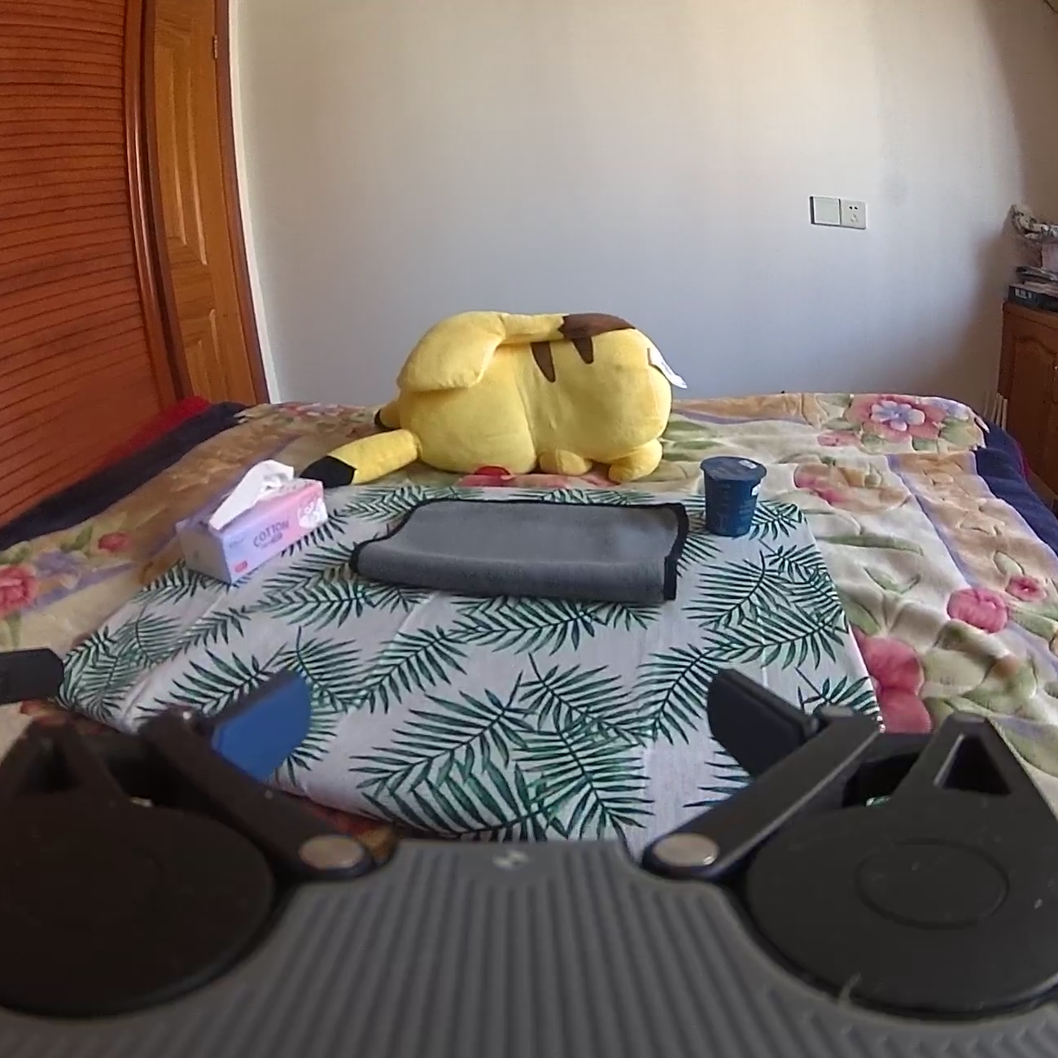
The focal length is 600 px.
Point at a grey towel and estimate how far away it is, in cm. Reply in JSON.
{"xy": [601, 553], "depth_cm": 52.0}
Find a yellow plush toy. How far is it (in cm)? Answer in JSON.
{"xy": [560, 395], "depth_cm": 74.3}
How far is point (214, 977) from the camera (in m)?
0.036
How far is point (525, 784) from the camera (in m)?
0.305
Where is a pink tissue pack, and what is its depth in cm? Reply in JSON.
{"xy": [225, 553], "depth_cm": 51.7}
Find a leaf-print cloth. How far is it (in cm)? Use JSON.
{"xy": [456, 714], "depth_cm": 36.8}
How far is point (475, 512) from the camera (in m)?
0.624
